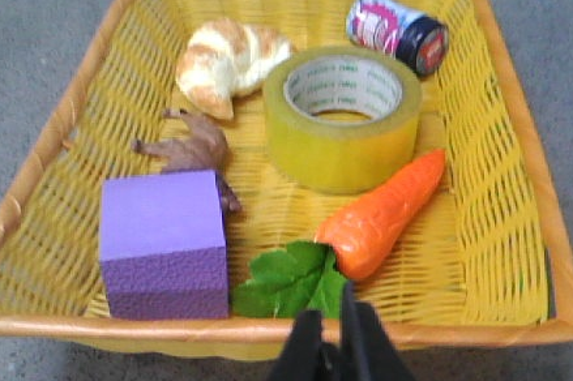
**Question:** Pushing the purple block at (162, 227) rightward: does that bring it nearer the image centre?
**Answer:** yes

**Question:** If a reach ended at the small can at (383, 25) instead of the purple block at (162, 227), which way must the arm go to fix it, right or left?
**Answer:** left

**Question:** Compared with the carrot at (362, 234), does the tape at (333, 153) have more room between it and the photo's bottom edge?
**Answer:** yes

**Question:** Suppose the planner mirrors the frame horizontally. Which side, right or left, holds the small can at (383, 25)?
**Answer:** left

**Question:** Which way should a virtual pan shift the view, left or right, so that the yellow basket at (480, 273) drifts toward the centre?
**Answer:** right

